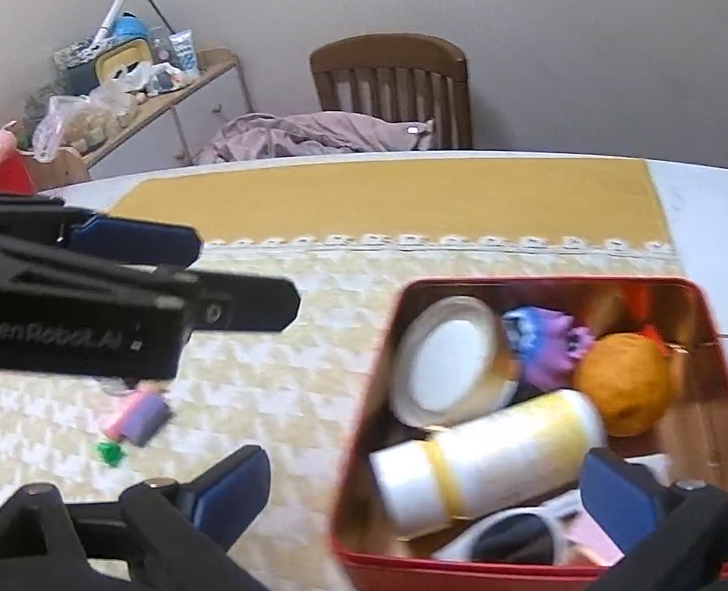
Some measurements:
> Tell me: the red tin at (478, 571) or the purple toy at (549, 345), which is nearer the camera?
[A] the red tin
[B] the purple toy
[A]
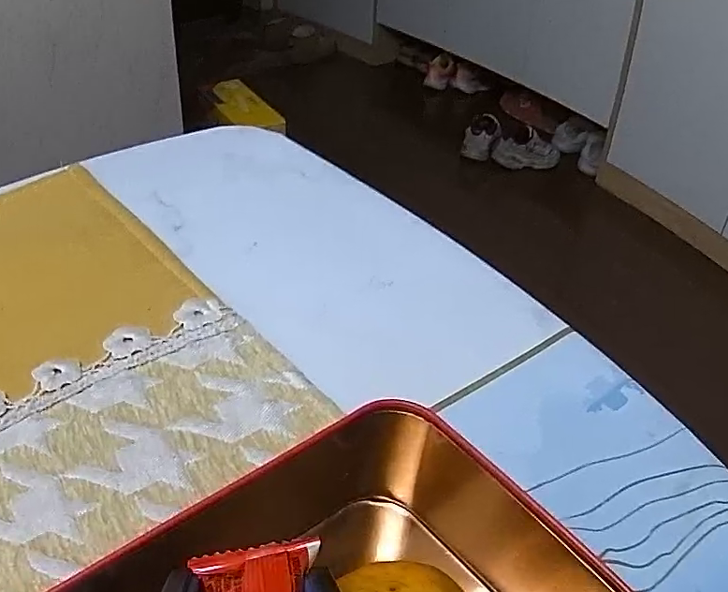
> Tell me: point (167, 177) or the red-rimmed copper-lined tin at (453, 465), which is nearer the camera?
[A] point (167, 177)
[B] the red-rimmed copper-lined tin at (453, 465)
[B]
